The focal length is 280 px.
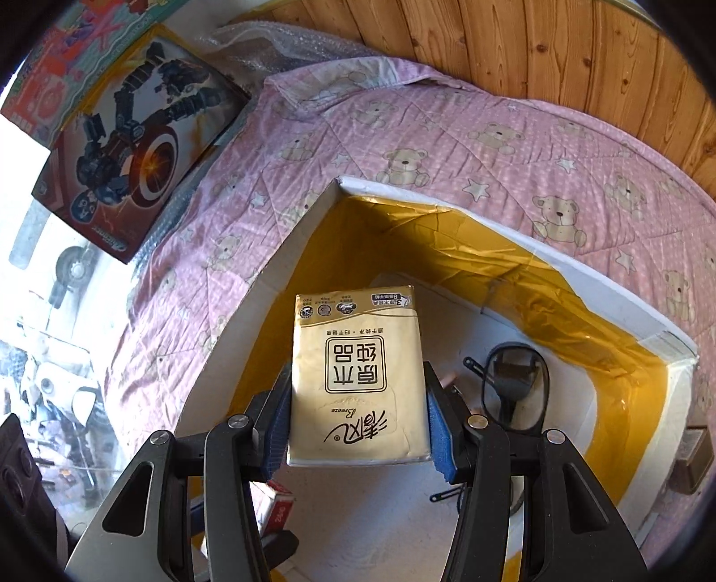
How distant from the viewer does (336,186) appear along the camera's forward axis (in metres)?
0.144

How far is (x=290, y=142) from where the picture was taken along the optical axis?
1.185 feet

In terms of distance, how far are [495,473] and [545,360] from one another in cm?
16.5

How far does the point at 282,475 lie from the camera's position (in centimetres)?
20.8

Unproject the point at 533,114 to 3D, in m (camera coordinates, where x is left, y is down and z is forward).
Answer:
(-0.245, -0.250, 0.257)

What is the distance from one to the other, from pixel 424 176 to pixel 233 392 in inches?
10.65

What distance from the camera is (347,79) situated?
35.1 centimetres

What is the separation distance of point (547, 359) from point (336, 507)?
0.689ft

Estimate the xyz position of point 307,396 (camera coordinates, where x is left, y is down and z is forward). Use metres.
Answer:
(0.018, 0.037, 0.096)

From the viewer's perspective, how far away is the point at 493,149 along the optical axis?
255mm

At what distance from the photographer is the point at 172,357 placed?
1.004ft

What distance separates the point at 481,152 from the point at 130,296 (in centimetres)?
58.2

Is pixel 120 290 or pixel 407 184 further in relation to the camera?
pixel 120 290

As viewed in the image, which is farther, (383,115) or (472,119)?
(383,115)

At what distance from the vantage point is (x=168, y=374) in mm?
299

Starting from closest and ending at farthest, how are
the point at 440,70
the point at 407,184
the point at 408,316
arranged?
the point at 408,316
the point at 407,184
the point at 440,70

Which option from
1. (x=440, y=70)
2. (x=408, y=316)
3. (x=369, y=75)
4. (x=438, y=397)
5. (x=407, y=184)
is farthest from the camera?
(x=369, y=75)

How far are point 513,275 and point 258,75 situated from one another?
1.894ft

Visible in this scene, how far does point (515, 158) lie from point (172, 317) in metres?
0.484

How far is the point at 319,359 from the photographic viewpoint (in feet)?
0.339

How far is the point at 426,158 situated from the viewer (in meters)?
0.279

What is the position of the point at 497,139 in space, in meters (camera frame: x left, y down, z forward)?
(-0.171, -0.189, 0.259)

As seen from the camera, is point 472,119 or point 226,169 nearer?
point 472,119
